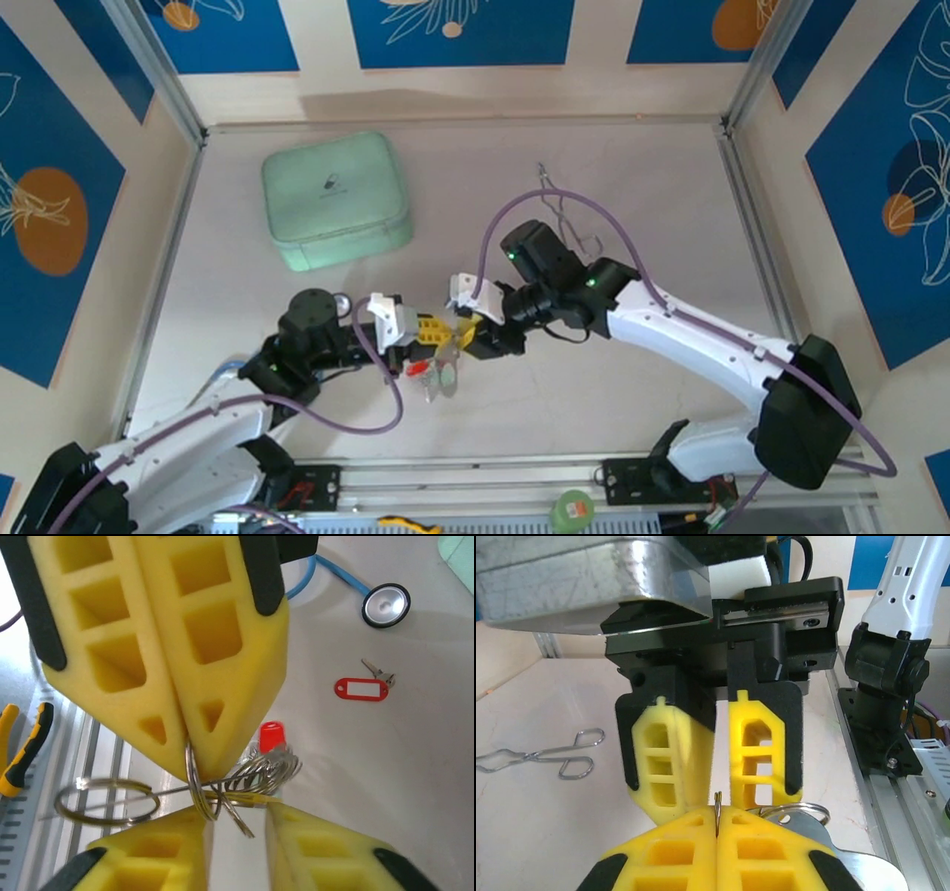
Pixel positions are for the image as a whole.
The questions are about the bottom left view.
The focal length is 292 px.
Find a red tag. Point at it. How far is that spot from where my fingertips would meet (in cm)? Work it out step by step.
Where the fingertips would meet: pixel (239, 817), depth: about 9.4 cm
Red tag: pixel (272, 736), depth: about 25.2 cm
Ahead = object depth - fingertip depth = 25.2 - 9.4 = 15.8 cm
Right of the fingertips: about 3.0 cm
Down from the fingertips: about -1.4 cm
Distance = sqrt(ahead^2 + right^2 + down^2) = sqrt(15.8^2 + 3.0^2 + (-1.4)^2) = 16.1 cm
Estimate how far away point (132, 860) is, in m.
0.060
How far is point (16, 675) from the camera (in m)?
0.344
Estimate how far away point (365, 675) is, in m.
0.288
